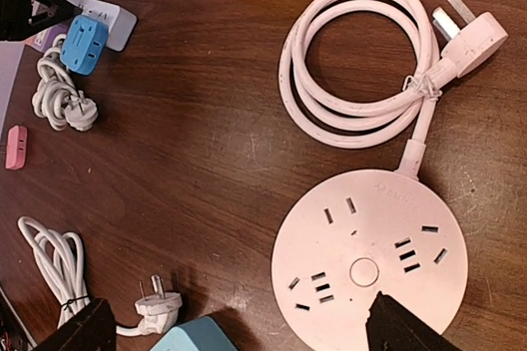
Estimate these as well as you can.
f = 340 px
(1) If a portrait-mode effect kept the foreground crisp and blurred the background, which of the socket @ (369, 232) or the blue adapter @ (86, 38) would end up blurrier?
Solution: The blue adapter.
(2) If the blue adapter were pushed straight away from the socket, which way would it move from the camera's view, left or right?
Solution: Left.
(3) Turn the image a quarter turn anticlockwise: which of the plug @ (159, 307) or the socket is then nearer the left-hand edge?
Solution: The socket.
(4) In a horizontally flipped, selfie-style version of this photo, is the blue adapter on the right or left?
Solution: Right.
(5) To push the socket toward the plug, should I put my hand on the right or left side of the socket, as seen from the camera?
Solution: Right.
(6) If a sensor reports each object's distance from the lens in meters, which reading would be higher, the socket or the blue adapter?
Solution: The blue adapter.
